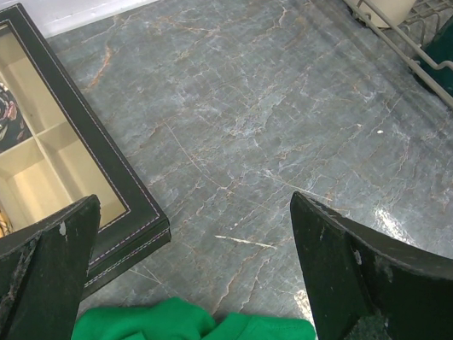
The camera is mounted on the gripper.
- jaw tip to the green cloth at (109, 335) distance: 8.0in
